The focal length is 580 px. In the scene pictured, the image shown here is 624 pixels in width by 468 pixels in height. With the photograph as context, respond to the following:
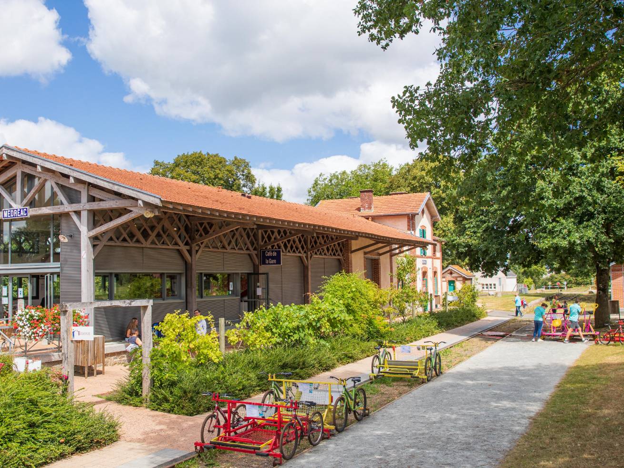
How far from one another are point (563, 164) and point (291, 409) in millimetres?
5938

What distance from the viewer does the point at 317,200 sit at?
62378 millimetres

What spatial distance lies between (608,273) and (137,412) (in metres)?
22.2

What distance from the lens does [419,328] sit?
21.4m

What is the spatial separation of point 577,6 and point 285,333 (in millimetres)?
8999

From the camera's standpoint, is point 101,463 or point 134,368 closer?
point 101,463

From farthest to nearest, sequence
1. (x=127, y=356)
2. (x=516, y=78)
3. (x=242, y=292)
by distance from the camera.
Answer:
(x=242, y=292) → (x=127, y=356) → (x=516, y=78)

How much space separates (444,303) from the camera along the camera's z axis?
99.3ft

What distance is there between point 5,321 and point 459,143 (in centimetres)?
1140

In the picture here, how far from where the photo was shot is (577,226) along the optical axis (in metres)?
21.2

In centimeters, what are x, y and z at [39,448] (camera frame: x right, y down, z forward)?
(-310, 245, 639)

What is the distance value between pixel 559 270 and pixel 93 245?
62.3ft

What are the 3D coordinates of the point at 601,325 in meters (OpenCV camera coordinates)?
(11.76, 3.75, 24.98)

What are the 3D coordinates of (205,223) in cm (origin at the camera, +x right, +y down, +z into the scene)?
(-311, -32, 1671)

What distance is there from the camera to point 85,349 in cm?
1182

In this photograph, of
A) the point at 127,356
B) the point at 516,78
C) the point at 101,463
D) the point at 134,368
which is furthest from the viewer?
the point at 127,356

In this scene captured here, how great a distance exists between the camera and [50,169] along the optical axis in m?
13.8

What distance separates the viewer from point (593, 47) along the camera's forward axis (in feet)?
28.2

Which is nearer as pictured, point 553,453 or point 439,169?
point 553,453

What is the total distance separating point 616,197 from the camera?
20.8m

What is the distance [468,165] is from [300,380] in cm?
582

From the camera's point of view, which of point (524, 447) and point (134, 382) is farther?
point (134, 382)

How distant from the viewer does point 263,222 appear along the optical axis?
49.7ft
